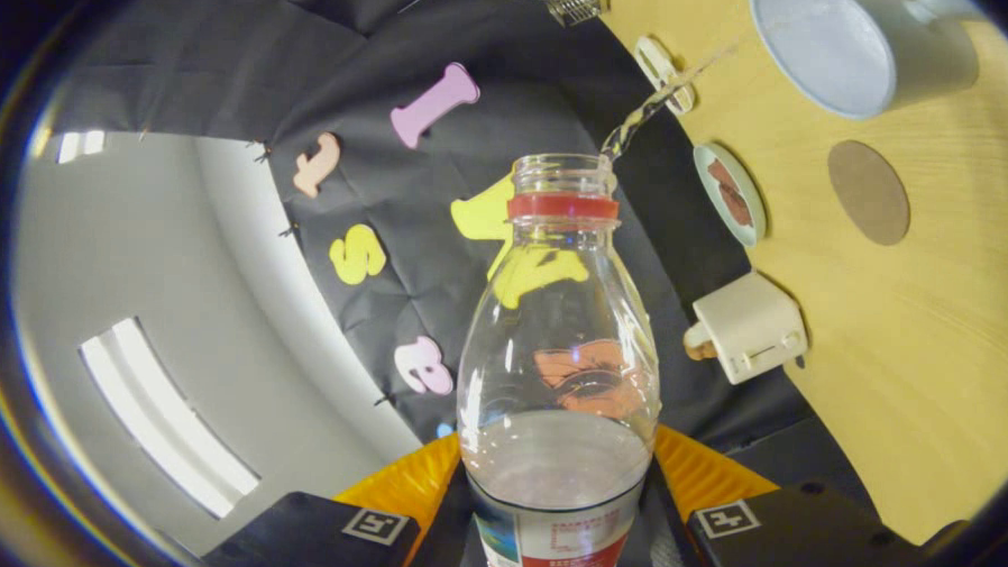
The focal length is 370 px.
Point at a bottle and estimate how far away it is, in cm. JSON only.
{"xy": [558, 395], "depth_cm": 8.7}
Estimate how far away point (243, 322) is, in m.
1.212
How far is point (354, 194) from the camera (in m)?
1.063
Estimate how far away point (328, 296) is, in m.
1.275
